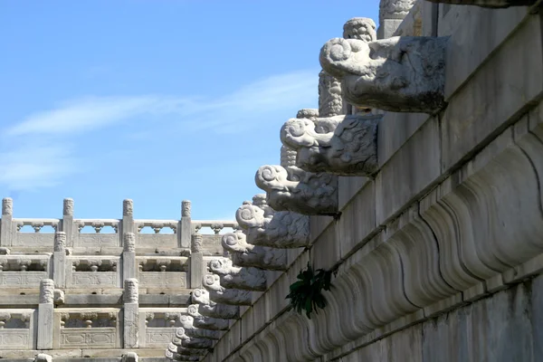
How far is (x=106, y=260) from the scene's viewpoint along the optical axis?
122 ft

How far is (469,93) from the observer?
628 cm

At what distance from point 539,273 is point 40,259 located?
107 feet

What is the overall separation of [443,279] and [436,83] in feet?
3.94

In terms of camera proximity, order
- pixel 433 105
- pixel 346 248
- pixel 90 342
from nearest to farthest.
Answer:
1. pixel 433 105
2. pixel 346 248
3. pixel 90 342

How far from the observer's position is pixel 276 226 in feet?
37.0

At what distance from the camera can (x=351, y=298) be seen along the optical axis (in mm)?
9945

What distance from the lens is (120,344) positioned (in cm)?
3278

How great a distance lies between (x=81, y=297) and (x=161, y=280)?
9.99ft

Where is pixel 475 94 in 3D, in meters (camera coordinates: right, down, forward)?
(1.04, -0.44, 6.15)

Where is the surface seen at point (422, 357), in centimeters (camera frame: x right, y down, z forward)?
(101, 118, 805)

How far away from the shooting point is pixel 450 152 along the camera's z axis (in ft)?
21.6

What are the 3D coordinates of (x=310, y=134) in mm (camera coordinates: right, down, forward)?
(261, -309, 8008)

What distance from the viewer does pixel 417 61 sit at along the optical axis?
21.9ft

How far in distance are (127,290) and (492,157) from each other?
2886 centimetres

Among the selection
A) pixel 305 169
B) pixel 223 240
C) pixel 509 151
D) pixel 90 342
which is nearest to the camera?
pixel 509 151

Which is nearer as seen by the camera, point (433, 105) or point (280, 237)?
point (433, 105)

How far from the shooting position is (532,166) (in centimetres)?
556

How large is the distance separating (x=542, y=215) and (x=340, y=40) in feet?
5.75

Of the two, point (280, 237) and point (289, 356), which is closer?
point (280, 237)

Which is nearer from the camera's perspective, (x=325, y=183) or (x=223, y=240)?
(x=325, y=183)

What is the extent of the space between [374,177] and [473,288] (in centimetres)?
186

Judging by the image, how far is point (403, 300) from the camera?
8.17 metres
